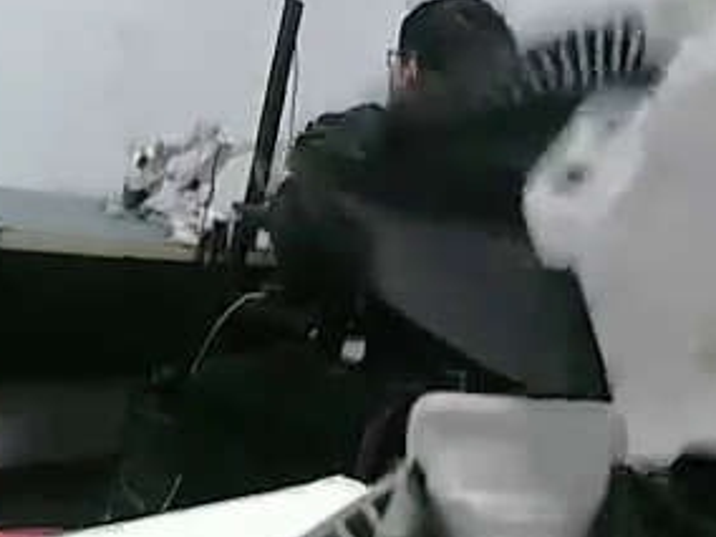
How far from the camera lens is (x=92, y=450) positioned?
2.535 metres

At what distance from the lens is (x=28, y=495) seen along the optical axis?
8.019 feet

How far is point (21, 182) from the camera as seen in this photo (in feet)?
8.112

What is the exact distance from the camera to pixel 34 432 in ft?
8.035

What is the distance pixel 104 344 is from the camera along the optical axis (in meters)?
2.531

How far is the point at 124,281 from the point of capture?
253.6 centimetres

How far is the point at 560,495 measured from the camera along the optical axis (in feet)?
0.394

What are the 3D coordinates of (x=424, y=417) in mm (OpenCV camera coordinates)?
(7, 17, 128)

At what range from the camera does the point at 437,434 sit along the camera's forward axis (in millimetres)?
126

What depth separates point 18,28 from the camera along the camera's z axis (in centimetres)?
242.0
